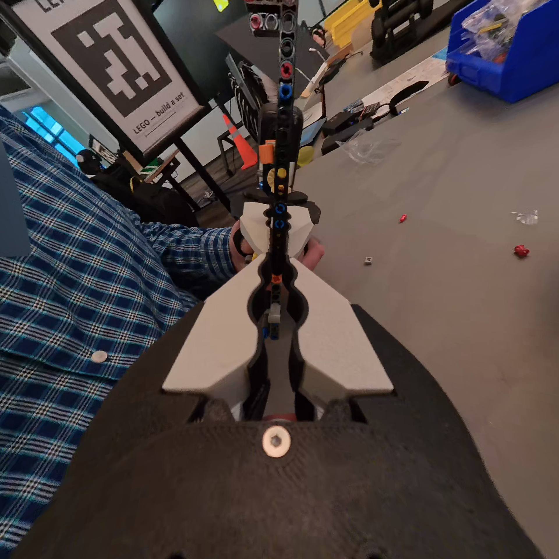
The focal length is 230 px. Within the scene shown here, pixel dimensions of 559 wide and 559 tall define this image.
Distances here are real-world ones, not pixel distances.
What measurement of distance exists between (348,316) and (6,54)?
20.551ft

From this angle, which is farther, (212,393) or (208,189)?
(208,189)

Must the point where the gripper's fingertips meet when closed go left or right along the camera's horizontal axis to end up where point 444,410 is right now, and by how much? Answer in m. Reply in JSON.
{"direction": "right", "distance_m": 0.041}

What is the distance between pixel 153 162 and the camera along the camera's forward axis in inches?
106.37

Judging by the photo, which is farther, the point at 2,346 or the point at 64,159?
the point at 64,159

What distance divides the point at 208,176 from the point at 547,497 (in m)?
0.789

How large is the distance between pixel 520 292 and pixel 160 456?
272mm

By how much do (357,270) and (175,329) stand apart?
263 mm

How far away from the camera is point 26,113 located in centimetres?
421.2

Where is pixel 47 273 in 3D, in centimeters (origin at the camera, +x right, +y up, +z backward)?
(-19.4, 0.5, -19.6)

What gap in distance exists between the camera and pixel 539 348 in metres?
0.170

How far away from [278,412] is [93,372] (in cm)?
17.1

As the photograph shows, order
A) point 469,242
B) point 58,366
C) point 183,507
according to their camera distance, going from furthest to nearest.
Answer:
point 469,242 > point 58,366 > point 183,507

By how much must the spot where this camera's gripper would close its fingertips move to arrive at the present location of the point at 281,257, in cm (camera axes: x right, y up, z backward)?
(0.1, -0.2, 1.5)

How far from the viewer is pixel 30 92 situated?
3905mm

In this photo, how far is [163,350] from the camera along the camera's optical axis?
7.4 cm

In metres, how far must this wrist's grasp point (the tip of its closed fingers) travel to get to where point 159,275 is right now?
0.217

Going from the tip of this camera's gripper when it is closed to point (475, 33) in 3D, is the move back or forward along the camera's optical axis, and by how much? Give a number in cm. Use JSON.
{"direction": "forward", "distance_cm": 24.1}

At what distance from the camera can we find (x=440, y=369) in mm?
192

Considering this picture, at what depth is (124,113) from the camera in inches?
20.72

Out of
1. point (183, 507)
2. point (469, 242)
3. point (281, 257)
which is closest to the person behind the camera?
point (183, 507)

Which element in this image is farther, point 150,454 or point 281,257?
point 281,257

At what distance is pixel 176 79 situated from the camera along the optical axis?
567mm

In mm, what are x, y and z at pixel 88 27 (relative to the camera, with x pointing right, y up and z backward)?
(-373, 492, -459)

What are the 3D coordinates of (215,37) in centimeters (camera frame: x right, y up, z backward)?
(-75.6, 283.2, -275.0)

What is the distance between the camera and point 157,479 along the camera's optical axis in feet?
0.144

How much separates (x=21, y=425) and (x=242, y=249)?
0.668ft
